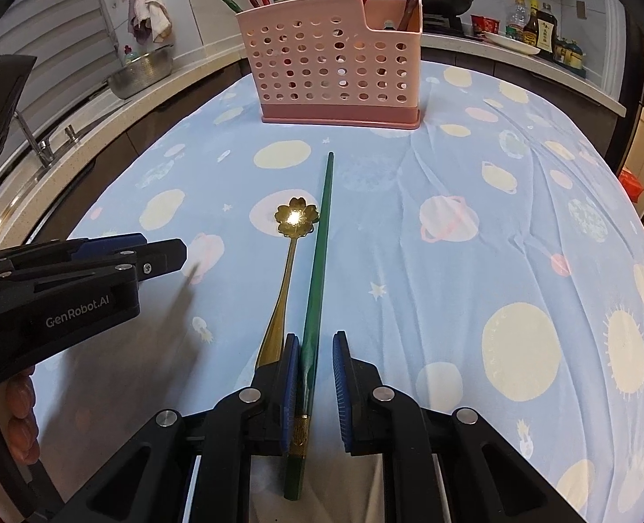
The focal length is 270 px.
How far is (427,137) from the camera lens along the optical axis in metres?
0.235

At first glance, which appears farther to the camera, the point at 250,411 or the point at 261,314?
the point at 261,314

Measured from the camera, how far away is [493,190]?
180 mm

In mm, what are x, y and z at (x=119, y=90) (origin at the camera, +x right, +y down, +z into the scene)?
(-645, -569, 568)

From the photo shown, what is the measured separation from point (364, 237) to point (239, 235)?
0.272ft

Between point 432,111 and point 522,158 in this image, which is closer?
point 522,158

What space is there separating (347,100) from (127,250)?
244 millimetres

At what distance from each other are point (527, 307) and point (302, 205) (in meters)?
0.154

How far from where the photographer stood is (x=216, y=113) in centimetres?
36.1

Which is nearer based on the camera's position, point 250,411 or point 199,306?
point 250,411

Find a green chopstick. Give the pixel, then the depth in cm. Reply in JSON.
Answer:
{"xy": [314, 283], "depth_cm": 14.8}

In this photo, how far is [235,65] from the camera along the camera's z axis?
710 mm

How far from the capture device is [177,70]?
696 millimetres

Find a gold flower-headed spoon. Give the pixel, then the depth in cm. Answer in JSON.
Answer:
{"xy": [294, 235], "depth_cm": 17.2}

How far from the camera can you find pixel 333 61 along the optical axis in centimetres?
21.3

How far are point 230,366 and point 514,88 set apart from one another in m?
0.579

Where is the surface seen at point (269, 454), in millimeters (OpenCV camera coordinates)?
(-15, 54, 62)

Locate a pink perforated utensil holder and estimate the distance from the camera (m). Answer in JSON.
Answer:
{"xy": [337, 67], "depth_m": 0.219}

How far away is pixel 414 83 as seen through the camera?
215mm

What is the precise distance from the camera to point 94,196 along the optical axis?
1.325 feet
